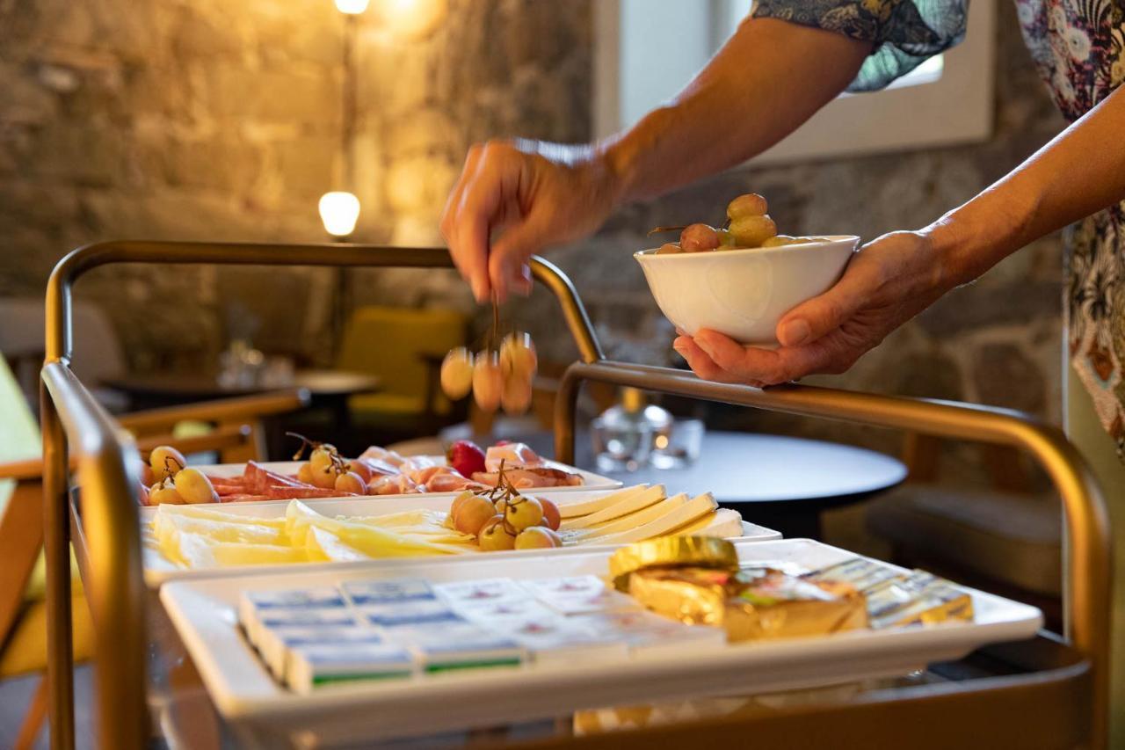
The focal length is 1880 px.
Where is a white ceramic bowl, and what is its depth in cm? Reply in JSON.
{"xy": [743, 285], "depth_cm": 113.4}
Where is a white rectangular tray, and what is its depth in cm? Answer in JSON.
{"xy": [551, 681], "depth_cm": 85.1}
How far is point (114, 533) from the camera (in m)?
0.835
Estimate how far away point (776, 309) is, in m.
1.148
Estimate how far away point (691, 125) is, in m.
1.579
